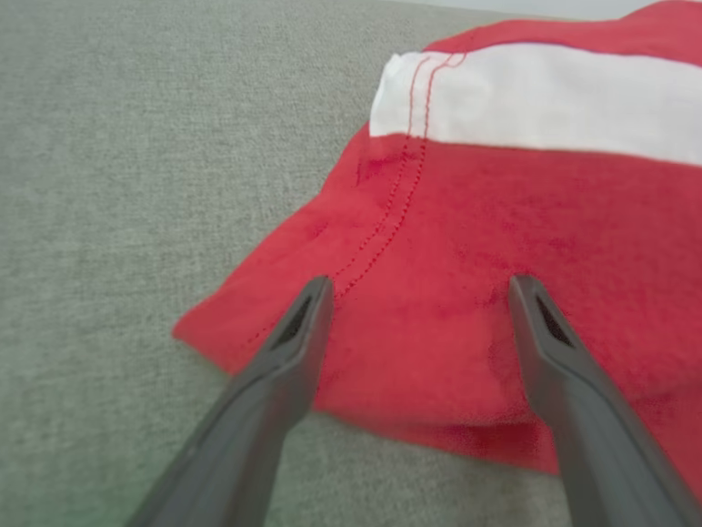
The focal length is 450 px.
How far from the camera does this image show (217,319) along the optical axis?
103 millimetres

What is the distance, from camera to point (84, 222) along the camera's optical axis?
0.12 metres

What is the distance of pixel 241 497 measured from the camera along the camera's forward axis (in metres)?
0.07

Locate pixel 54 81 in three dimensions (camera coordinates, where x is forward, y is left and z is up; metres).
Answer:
(0.154, 0.097, 0.060)

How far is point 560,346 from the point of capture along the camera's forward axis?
0.08m

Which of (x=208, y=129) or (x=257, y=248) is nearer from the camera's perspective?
(x=257, y=248)

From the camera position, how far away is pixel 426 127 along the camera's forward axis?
0.12 m

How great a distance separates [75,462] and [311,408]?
43 millimetres

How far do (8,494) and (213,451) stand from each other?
0.04m

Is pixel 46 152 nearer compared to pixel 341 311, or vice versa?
pixel 341 311

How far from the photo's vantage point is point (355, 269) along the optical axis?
108 mm

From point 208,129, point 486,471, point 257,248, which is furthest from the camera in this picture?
point 208,129

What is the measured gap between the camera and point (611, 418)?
63 millimetres

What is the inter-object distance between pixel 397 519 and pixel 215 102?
137 mm

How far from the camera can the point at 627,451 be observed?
0.190 feet

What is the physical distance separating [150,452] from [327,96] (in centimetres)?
13.0

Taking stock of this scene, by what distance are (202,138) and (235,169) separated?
0.02 metres

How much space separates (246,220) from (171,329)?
0.04m

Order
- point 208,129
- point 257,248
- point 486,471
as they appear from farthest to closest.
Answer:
1. point 208,129
2. point 257,248
3. point 486,471

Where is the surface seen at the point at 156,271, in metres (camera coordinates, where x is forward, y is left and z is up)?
(0.111, 0.045, -0.002)

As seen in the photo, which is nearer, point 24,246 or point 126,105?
point 24,246

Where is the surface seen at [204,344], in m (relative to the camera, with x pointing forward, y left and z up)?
(0.100, 0.031, -0.017)

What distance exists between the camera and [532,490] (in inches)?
3.66
